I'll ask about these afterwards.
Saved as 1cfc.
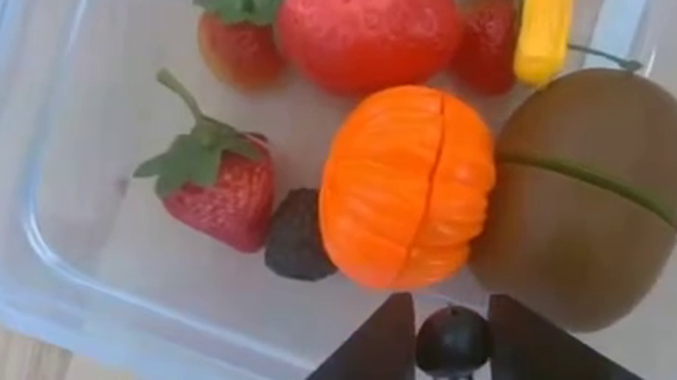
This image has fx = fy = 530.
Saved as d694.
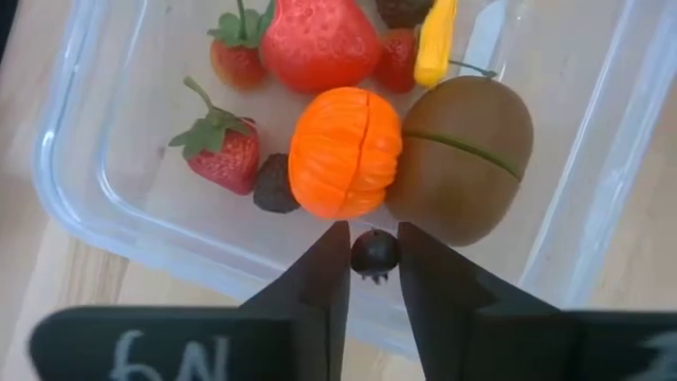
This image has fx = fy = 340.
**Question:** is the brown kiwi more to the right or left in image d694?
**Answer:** right

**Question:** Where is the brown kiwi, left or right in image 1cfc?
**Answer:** right

